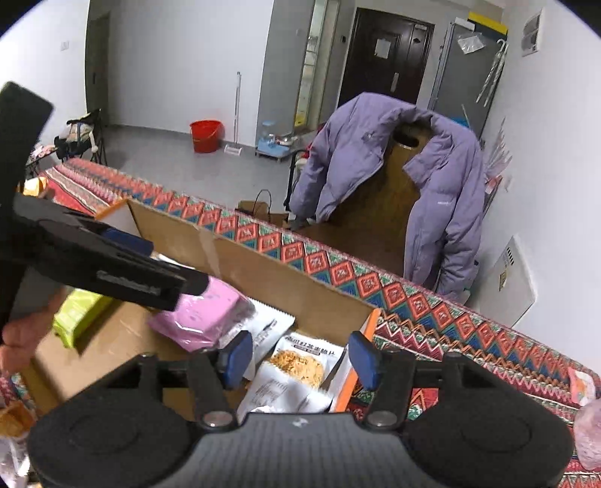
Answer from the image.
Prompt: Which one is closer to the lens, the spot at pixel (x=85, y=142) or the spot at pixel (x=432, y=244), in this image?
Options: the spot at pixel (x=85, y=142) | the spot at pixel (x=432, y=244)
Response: the spot at pixel (x=432, y=244)

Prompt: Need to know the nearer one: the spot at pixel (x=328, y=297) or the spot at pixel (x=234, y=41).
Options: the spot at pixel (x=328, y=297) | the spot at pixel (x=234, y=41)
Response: the spot at pixel (x=328, y=297)

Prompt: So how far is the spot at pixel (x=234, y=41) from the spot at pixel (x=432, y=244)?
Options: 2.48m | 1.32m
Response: 2.48m

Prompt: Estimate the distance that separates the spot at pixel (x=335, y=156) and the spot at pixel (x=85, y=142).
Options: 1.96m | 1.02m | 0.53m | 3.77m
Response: 1.96m

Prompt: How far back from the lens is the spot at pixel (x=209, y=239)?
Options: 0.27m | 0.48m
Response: 0.27m

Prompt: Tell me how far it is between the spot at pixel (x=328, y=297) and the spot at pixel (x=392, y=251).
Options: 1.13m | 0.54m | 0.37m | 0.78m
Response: 0.78m

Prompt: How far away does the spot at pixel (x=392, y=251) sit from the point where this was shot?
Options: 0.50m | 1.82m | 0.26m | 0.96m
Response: 0.96m

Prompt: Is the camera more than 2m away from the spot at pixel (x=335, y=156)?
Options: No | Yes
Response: No

